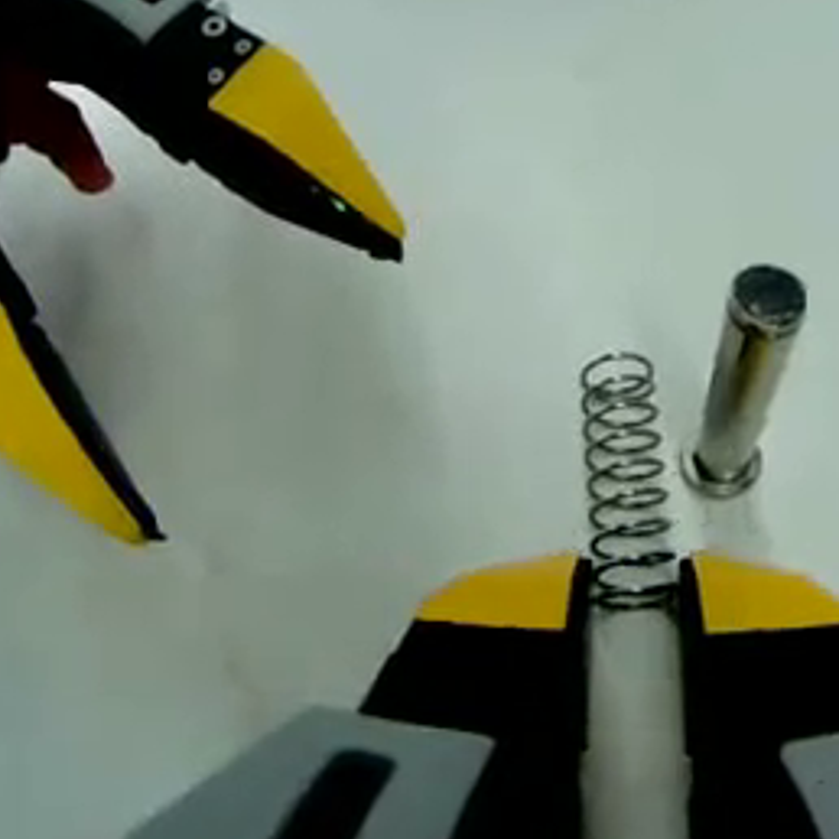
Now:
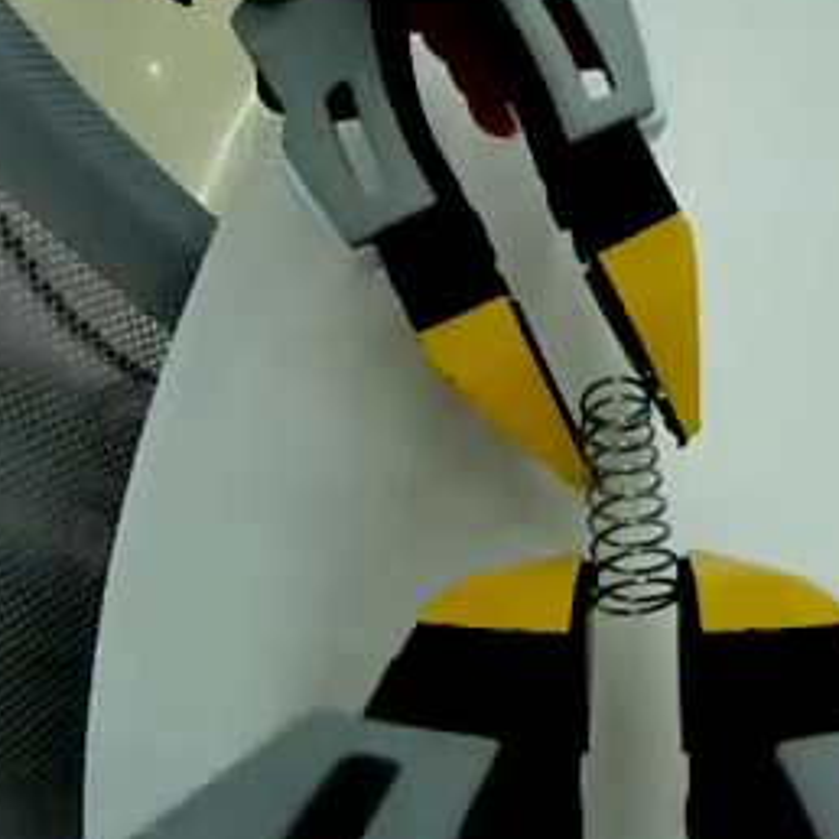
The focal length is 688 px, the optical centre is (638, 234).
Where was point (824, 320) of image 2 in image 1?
[515, 361]
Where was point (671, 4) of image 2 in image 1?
[315, 61]
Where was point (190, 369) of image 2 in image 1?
out of view
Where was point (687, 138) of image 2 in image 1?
hidden
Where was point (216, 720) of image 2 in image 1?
out of view
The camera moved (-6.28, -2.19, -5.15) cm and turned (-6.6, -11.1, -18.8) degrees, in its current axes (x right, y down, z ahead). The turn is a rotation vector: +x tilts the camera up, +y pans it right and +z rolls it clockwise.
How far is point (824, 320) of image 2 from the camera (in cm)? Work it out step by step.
In image 1: (515, 361)
Lens distortion: small
Corrected for the turn = (515, 361) rotated by (6.6, 11.1, 18.8) degrees = (628, 256)
Disparity in x = 628 - 824 = -196 px
Pixels from centre = 628 - 638 = -10 px
Depth = (focal length * move right - pixels from centre * move ahead) / disparity = (688 * (-6.28) - (-10) * (-5.15)) / (-196) = (-4320.64 - 51.5) / (-196) = -4372.14 / (-196) = 22.3 cm
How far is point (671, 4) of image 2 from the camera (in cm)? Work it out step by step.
In image 1: (315, 61)
Lens distortion: too large to triangulate
Depth ~ 30.4 cm
